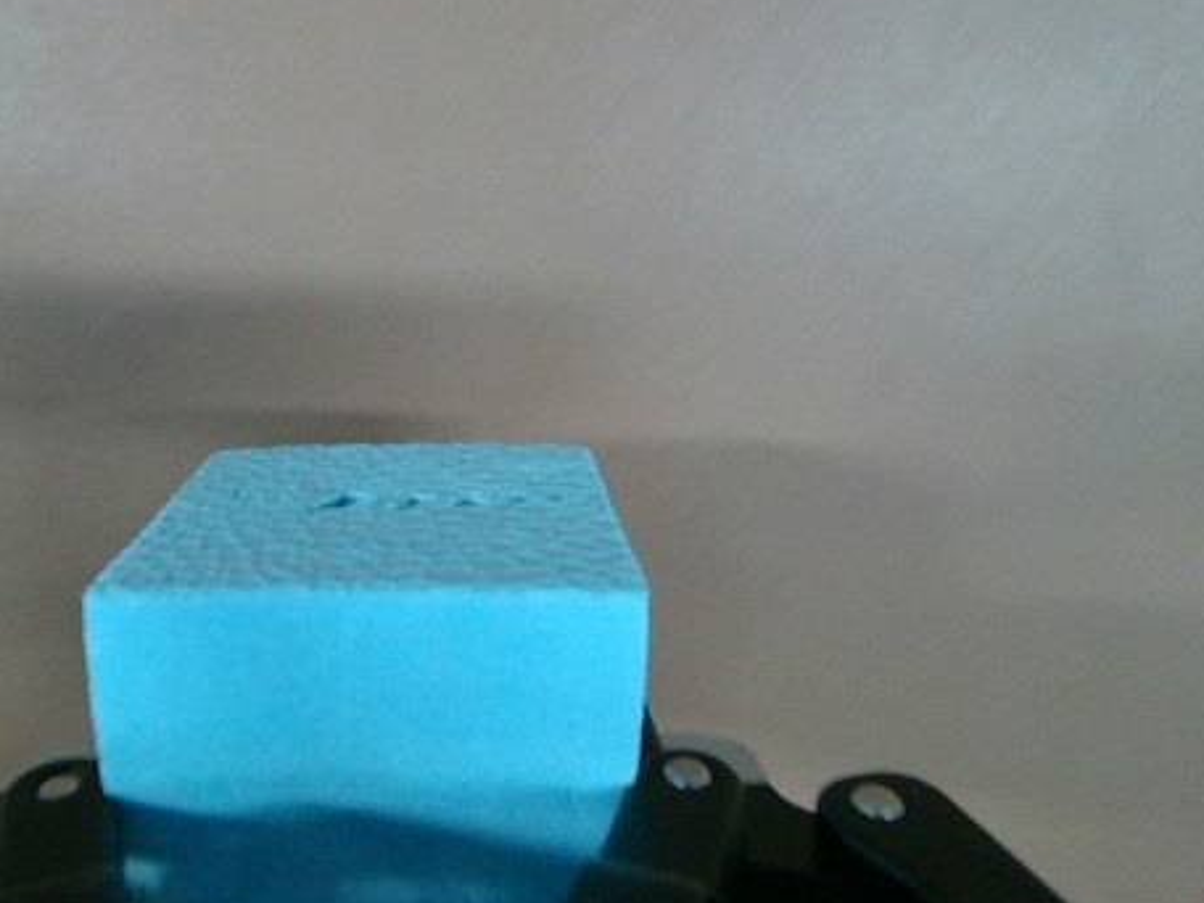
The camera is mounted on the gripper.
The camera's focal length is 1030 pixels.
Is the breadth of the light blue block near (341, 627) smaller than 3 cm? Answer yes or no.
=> no
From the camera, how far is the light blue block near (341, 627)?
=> 0.104 m
